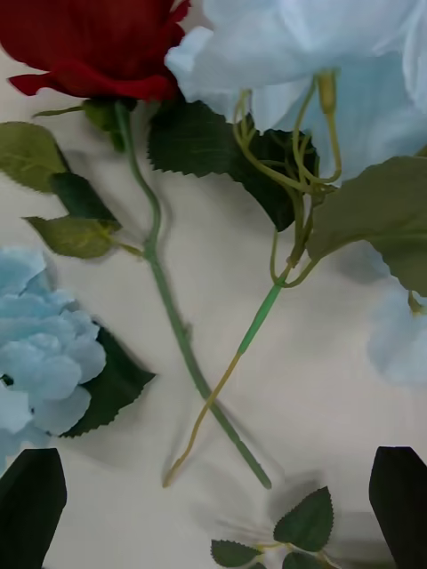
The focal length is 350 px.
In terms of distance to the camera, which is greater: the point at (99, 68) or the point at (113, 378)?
the point at (113, 378)
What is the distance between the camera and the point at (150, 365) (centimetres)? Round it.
24 centimetres
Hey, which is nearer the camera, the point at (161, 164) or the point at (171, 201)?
the point at (161, 164)
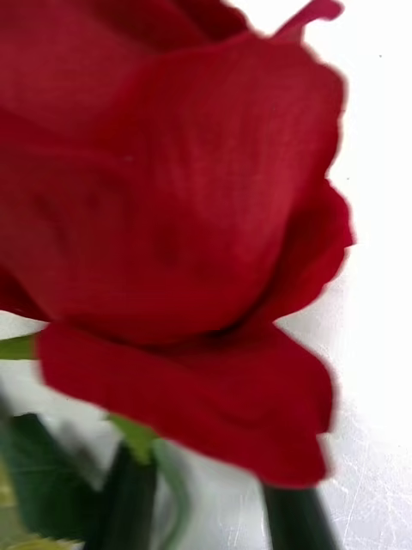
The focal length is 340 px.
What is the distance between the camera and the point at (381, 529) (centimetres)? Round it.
10 centimetres
